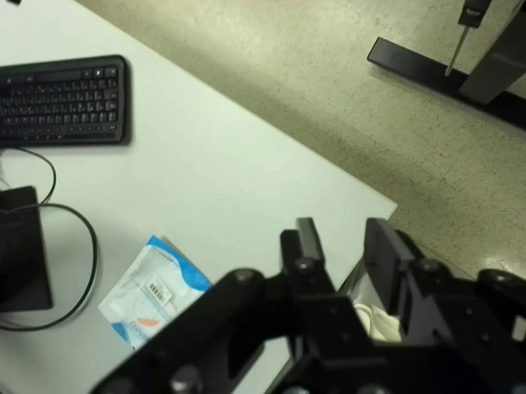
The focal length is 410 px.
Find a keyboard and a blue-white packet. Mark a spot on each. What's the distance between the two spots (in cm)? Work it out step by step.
Keyboard: at (33, 104), depth ≈ 77.9 cm
Blue-white packet: at (154, 292), depth ≈ 72.6 cm
Offset across the image ≈ 42.2 cm
Depth offset = 77.9 - 72.6 = 5.3 cm
Total distance = √(offset across the image² + depth offset²) = √(42.2² + 5.3²) = 42.5 cm
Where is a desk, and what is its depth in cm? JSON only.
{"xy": [222, 168], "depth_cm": 68.3}
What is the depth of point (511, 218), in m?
1.214
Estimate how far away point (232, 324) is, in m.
0.101
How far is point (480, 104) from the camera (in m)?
1.196
